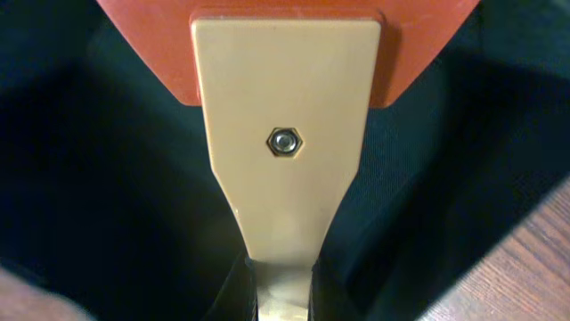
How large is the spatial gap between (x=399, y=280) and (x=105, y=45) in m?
0.20

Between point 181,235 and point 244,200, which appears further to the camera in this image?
point 181,235

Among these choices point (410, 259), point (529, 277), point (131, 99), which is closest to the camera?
point (410, 259)

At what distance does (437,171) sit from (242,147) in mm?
140

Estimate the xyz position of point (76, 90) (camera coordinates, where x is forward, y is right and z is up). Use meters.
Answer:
(0.163, -0.118, 0.039)

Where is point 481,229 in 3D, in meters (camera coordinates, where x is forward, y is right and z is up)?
(0.111, 0.077, -0.027)

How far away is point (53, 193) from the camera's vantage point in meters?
0.14

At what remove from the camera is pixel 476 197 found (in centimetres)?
12.4

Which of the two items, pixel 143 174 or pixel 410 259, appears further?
pixel 143 174

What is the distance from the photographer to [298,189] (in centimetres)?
6.5

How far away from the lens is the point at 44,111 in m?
0.16

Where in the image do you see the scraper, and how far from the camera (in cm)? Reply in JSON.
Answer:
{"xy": [285, 134], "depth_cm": 5.9}

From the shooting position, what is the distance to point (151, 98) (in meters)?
0.17

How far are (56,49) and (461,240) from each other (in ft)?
0.67

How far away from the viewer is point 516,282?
18.9 centimetres

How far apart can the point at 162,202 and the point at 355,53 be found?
16.1 cm

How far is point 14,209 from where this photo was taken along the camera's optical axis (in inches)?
4.92

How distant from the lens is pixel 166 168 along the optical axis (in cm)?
17.5
